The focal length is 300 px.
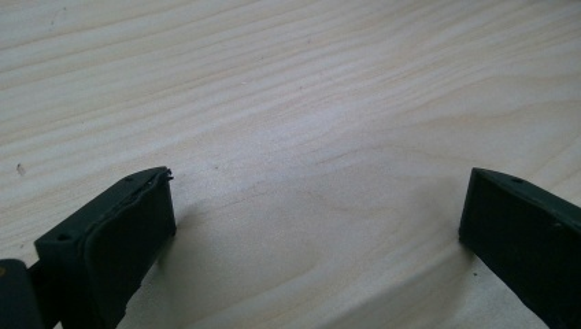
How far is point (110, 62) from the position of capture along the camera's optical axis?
0.13 m

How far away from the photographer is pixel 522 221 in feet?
0.21

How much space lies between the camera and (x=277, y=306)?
0.286ft

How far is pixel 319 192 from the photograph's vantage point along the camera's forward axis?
0.337ft

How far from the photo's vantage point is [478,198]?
0.251ft

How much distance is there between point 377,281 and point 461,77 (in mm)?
92

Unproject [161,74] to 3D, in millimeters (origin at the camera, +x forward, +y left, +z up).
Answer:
(126, 55, 38)

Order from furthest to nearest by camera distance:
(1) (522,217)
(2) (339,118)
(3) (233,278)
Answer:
(2) (339,118) > (3) (233,278) > (1) (522,217)

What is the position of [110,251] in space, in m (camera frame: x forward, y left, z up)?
(0.061, 0.037, -0.018)

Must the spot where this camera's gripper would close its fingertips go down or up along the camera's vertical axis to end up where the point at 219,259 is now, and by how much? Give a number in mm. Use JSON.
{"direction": "down", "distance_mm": 22}

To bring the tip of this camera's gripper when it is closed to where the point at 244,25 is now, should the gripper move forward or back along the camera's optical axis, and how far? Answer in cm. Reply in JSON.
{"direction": "forward", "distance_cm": 2.6}

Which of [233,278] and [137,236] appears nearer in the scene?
[137,236]

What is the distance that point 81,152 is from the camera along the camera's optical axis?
0.360 feet

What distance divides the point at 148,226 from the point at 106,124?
63mm

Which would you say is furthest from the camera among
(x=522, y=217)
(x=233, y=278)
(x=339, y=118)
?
(x=339, y=118)

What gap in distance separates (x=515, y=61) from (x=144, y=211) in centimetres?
15.6

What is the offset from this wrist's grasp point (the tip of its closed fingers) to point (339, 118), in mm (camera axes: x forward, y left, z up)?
(2, -9, 25)

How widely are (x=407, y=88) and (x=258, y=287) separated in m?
0.10

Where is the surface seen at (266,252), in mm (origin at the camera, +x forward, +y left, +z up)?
(94, 8, -28)

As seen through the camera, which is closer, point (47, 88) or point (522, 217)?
point (522, 217)

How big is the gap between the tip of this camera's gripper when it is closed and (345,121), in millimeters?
27

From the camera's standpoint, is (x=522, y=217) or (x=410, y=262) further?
(x=410, y=262)

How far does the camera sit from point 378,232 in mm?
97

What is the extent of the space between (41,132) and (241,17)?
9.7 cm

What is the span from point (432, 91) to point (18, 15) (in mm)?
195

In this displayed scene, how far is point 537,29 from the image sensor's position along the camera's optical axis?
0.450 feet

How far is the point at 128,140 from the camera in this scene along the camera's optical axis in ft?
0.37
